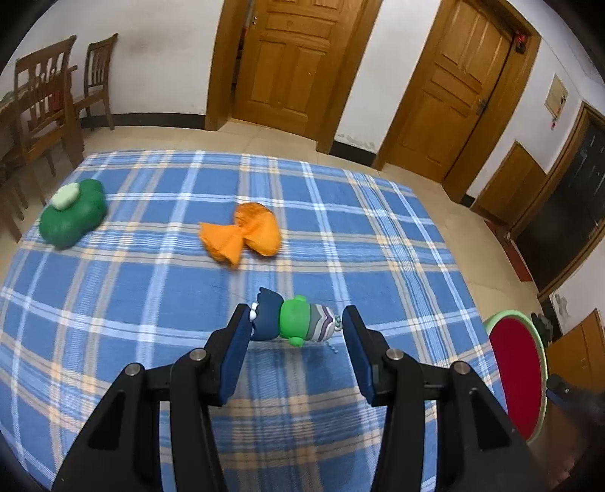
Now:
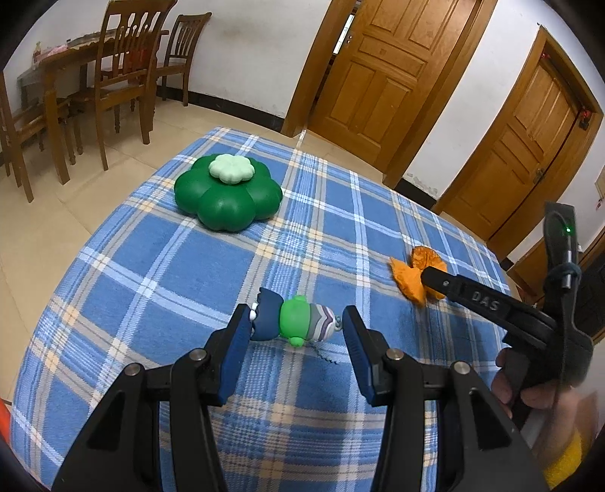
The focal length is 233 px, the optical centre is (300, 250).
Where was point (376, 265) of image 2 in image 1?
[187, 238]
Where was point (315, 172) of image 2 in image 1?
[156, 165]
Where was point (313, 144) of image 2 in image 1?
[240, 130]
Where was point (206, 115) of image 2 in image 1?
[132, 133]
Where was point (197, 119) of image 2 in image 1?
[126, 139]
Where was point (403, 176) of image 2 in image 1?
[335, 138]
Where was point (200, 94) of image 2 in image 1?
[122, 114]
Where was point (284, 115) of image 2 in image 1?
[204, 112]
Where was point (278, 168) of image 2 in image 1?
[122, 175]
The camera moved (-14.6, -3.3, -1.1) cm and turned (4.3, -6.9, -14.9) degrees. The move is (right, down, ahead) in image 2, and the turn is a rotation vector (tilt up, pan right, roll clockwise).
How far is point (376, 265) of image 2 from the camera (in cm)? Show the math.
In image 1: (187, 238)
Lens distortion: too large to triangulate
Depth ≈ 21.3 cm
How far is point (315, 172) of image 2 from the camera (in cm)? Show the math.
In image 1: (156, 165)
Lens distortion: too large to triangulate
Depth ≈ 28.9 cm
